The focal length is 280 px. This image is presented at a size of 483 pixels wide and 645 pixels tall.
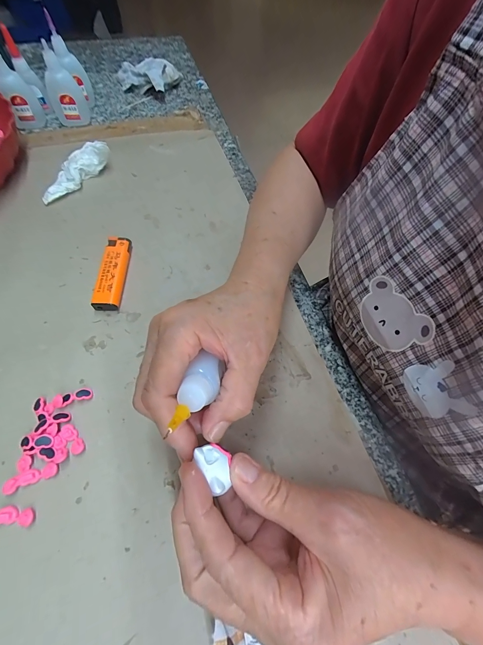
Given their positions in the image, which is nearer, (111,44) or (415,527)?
(415,527)

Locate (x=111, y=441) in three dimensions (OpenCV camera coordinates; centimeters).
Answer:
(-9.7, 8.8, 20.9)

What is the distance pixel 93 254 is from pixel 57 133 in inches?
10.12

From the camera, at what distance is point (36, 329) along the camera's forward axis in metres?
0.254

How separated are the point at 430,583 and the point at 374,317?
139mm

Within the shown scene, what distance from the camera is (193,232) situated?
0.313m

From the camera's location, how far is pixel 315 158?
0.917 ft

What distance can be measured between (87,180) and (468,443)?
436 mm

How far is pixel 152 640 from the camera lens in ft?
0.532

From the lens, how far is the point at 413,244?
170 millimetres

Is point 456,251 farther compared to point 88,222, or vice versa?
point 88,222

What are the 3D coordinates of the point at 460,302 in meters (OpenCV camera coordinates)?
(0.117, -0.011, 0.150)

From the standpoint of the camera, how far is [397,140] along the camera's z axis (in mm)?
184

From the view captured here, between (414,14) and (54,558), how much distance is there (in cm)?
39.4

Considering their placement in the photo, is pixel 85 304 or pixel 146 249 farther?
pixel 146 249

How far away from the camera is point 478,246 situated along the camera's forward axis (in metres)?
0.140

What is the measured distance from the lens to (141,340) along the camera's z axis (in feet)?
0.823

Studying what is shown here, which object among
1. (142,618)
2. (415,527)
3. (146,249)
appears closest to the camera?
(415,527)

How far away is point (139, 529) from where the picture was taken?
184 mm

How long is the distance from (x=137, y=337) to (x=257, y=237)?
0.137 m

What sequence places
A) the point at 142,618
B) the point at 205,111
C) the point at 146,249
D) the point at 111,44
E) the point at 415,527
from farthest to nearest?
the point at 111,44
the point at 205,111
the point at 146,249
the point at 142,618
the point at 415,527

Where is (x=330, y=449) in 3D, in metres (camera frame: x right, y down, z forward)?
(0.069, 0.098, 0.217)

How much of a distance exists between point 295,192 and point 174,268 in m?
0.141
